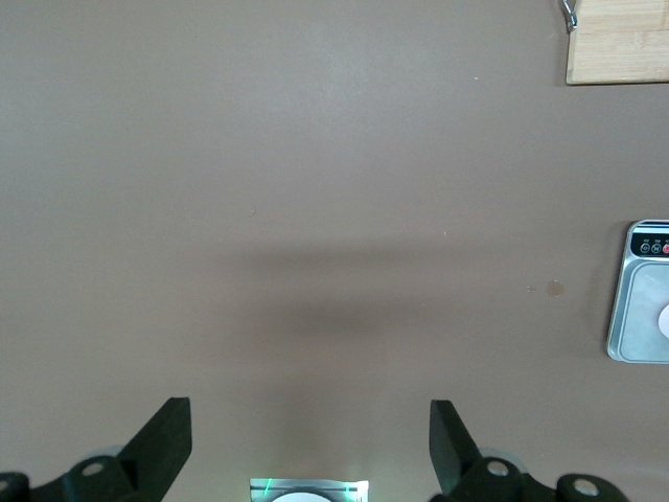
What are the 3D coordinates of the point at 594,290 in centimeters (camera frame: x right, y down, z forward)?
(36.3, 4.9, 56.8)

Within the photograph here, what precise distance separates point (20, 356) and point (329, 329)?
484 millimetres

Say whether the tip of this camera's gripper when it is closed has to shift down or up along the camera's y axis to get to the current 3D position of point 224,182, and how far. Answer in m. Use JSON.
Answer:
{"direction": "up", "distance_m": 0.161}

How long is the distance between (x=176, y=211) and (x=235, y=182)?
0.095m

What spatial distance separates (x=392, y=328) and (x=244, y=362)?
0.754 ft

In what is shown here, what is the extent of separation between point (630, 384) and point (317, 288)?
491 millimetres

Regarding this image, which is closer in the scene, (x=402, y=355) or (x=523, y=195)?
(x=523, y=195)

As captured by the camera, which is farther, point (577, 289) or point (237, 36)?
point (577, 289)

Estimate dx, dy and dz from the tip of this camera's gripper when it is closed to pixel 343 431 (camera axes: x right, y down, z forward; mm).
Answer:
(19, 216, 474)

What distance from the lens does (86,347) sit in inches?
24.28

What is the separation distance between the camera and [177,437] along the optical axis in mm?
138

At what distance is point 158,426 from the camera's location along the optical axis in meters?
0.127

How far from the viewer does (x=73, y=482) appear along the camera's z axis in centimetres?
9.9

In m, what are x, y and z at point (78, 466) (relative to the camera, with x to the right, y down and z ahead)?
(-0.066, 0.054, 0.102)

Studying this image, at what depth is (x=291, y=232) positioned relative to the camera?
0.563 m

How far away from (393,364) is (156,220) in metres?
0.401

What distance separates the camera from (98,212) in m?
0.565

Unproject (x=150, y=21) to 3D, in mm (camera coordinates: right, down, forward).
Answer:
(-235, -293, 503)

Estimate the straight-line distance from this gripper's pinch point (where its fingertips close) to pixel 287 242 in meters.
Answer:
0.414

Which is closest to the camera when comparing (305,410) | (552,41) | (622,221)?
(552,41)

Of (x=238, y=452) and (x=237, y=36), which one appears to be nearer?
(x=237, y=36)

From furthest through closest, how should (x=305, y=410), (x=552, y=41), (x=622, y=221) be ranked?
(x=305, y=410)
(x=622, y=221)
(x=552, y=41)

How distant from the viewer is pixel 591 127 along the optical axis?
0.516m

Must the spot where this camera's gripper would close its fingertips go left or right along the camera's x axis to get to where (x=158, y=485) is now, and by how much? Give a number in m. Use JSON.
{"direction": "left", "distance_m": 0.045}

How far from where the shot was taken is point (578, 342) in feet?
1.931

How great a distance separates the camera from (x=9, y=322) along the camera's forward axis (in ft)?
2.000

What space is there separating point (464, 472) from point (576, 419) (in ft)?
2.090
